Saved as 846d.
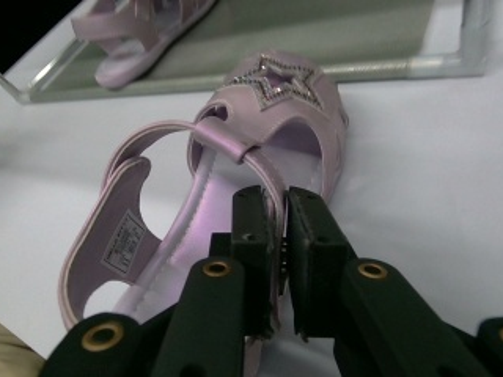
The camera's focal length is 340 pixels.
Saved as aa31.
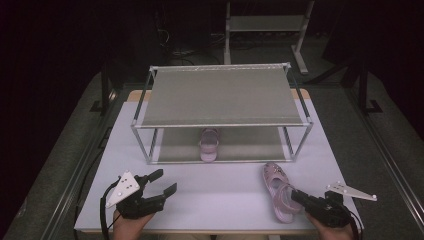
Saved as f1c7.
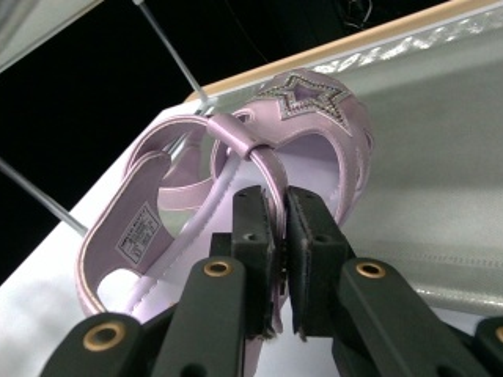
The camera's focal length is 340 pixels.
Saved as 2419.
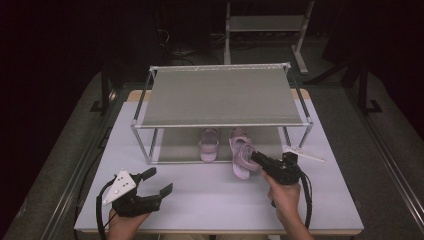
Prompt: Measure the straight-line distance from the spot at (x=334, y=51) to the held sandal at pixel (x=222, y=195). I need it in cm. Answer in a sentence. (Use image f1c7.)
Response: The vector from the spot at (x=334, y=51) to the held sandal at pixel (x=222, y=195) has a length of 33.4 centimeters.

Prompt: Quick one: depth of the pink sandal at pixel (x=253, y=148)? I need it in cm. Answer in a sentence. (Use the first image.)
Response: Measured from the camera, the pink sandal at pixel (x=253, y=148) is 9.6 centimeters away.

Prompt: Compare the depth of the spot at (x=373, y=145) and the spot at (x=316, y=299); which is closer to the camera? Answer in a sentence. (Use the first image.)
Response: Out of the spot at (x=373, y=145) and the spot at (x=316, y=299), closest to the camera is the spot at (x=316, y=299).

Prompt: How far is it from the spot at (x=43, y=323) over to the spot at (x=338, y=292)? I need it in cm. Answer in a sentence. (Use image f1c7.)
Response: The distance separating the spot at (x=43, y=323) and the spot at (x=338, y=292) is roughly 36.5 centimeters.

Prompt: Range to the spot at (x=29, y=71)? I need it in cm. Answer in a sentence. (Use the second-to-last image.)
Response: The spot at (x=29, y=71) is at a depth of 92.5 centimeters.

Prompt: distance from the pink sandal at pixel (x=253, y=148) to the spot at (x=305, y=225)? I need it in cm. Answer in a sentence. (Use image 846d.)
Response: The segment joining the pink sandal at pixel (x=253, y=148) and the spot at (x=305, y=225) has a length of 2.8 centimeters.

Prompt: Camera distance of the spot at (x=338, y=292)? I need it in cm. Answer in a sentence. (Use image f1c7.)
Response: Measured from the camera, the spot at (x=338, y=292) is 7.2 centimeters away.

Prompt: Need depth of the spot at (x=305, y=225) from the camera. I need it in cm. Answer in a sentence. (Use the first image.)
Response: Along the camera's viewing axis, the spot at (x=305, y=225) is 7.9 centimeters out.

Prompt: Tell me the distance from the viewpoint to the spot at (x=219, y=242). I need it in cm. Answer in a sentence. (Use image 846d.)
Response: The estimated depth of the spot at (x=219, y=242) from the camera is 8.6 centimeters.

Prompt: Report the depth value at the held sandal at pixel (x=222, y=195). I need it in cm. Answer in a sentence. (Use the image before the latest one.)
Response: The distance from the camera to the held sandal at pixel (x=222, y=195) comes out to 15.8 centimeters.

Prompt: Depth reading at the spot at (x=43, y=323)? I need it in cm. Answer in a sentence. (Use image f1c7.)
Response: The spot at (x=43, y=323) lies at roughly 33.4 centimeters from the camera.

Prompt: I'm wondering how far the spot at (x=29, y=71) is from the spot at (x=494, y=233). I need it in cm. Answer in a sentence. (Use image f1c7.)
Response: A string stretched from the spot at (x=494, y=233) to the spot at (x=29, y=71) would measure 111.4 centimeters.

